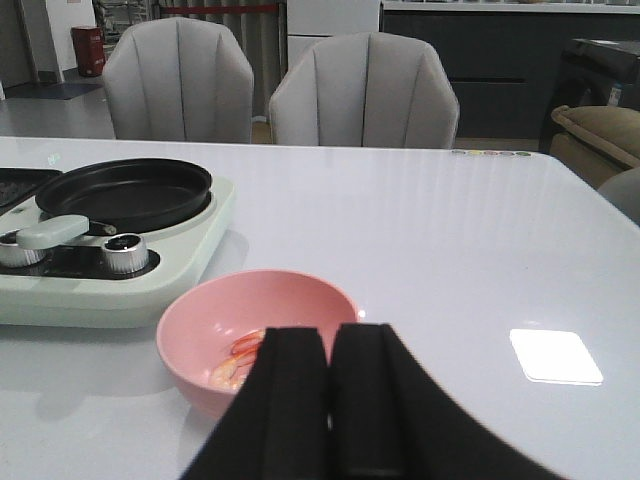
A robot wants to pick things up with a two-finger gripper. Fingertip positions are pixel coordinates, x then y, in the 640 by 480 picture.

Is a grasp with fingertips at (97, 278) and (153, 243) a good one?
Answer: Yes

